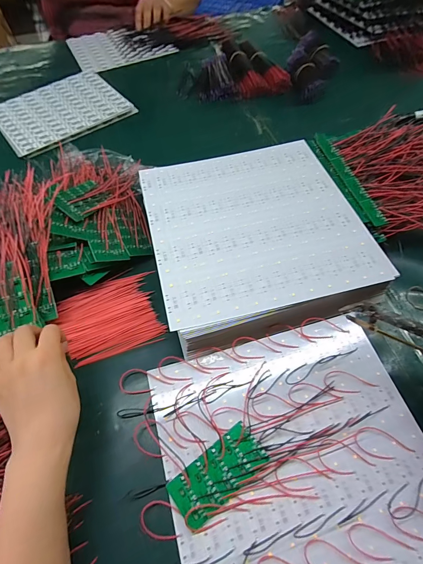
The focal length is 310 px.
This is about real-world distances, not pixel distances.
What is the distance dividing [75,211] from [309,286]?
32.6cm

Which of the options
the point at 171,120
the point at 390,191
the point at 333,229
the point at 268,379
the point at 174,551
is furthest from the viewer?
the point at 171,120

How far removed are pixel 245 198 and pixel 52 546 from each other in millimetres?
429

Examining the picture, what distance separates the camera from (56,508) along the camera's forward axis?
0.266 meters

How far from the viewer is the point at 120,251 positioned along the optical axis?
438mm

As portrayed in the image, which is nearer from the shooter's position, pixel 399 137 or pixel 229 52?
pixel 399 137

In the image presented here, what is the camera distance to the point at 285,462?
323mm

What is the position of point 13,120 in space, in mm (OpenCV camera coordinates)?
(-401, -328, 632)

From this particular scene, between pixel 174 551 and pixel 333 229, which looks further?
pixel 333 229

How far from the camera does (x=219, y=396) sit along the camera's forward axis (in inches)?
14.28

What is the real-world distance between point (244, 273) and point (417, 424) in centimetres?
25.3

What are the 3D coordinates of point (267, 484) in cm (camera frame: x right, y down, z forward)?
(5.7, 20.4, 31.5)

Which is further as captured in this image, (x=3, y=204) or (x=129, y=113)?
(x=129, y=113)

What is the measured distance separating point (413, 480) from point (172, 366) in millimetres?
277

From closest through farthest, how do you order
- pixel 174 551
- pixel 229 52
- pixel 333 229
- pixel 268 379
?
pixel 174 551, pixel 268 379, pixel 333 229, pixel 229 52

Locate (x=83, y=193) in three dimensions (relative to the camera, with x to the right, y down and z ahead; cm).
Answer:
(-19.0, -13.1, 46.4)

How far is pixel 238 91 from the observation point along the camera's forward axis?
26.11 inches

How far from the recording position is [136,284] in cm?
44.3

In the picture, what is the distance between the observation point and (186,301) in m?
0.366

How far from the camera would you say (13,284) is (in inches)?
15.07

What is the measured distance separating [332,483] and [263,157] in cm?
44.2

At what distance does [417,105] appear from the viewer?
0.621 m

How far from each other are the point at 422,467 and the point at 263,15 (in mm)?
1093
